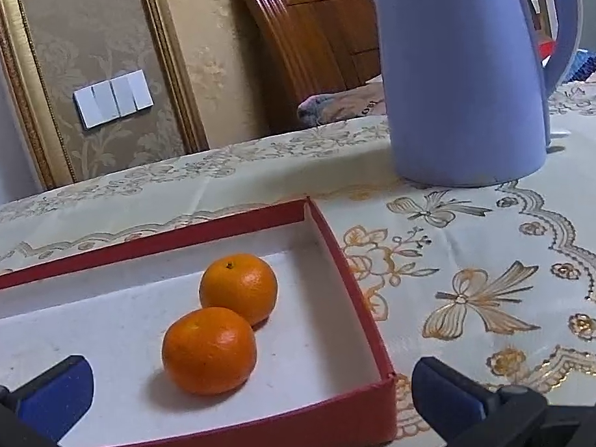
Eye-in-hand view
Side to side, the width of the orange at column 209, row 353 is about 4 centimetres.
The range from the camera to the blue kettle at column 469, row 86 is 34 centimetres.
